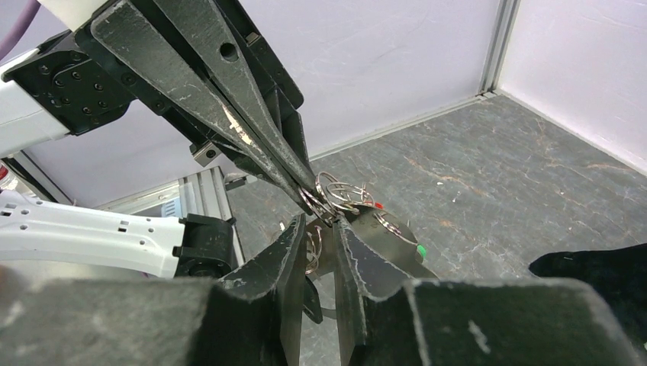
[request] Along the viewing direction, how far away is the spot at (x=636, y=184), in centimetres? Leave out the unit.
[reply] 56.7
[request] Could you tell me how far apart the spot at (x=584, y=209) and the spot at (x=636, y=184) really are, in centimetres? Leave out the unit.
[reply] 11.9
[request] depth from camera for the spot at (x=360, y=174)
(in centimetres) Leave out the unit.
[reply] 66.4
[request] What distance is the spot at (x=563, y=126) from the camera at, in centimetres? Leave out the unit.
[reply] 69.7
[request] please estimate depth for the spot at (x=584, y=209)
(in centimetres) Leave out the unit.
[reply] 54.4
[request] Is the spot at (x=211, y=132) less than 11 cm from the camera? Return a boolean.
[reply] false
